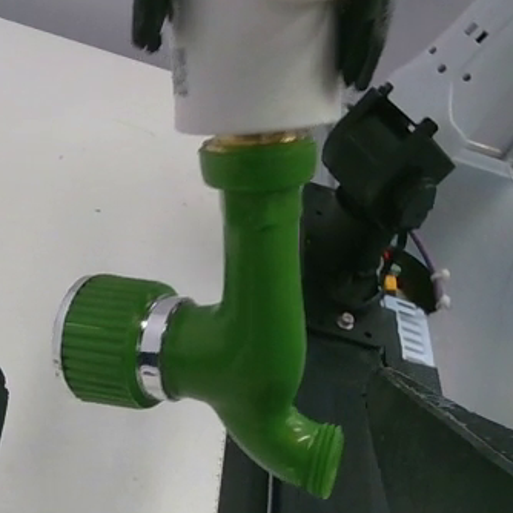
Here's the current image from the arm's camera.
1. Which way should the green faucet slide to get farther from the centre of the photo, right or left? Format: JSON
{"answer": "left"}
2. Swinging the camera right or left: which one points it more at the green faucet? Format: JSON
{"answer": "left"}
